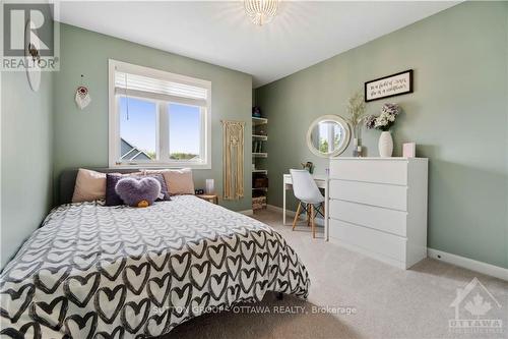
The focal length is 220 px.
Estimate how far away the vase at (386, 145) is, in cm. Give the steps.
Opposite edges: (385, 131), (385, 157)
Actual size: about 30.5 cm
Size in the image = 157 - 131 = 26 px
Distance from the camera = focal length * actual size / size in the image = 220 * 30.5 / 26 = 258.1 cm
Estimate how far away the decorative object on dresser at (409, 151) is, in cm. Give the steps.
Opposite edges: (409, 142), (409, 157)
Actual size: about 16.9 cm
Size in the image = 157 - 142 = 15 px
Distance from the camera = focal length * actual size / size in the image = 220 * 16.9 / 15 = 247.9 cm
